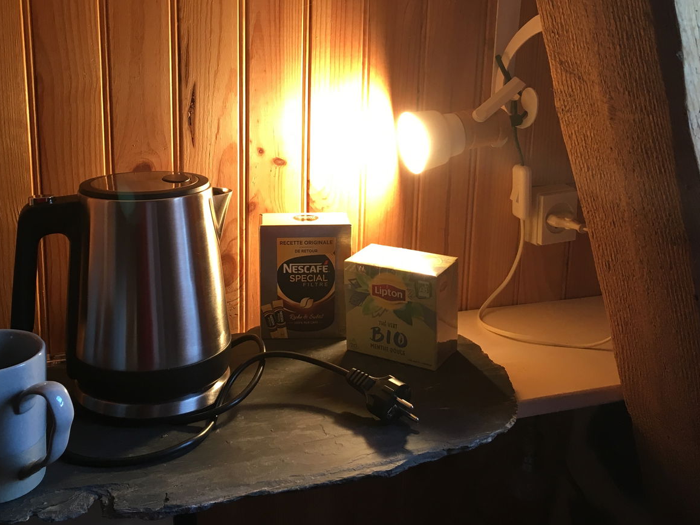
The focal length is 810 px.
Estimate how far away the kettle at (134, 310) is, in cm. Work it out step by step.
Opposite edges: (120, 173), (120, 417)
Real span ~ 22.8 cm
Apparent span = 417 - 173 = 244 px
Depth = focal length * real span / apparent span = 810 * 22.8 / 244 = 75.7 cm
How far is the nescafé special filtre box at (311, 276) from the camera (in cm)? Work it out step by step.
Opposite edges: (305, 213), (305, 338)
Real span ~ 14.2 cm
Apparent span = 338 - 213 = 125 px
Depth = focal length * real span / apparent span = 810 * 14.2 / 125 = 92.0 cm
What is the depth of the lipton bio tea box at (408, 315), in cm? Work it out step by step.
Opposite edges: (401, 247), (401, 363)
Real span ~ 12.3 cm
Apparent span = 363 - 247 = 116 px
Depth = focal length * real span / apparent span = 810 * 12.3 / 116 = 85.9 cm
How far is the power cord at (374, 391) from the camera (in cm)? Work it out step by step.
Opposite edges: (64, 454), (411, 395)
Real span ~ 32.5 cm
Apparent span = sqrt((411 - 64)**2 + (454 - 395)**2) = 352 px
Depth = focal length * real span / apparent span = 810 * 32.5 / 352 = 74.8 cm
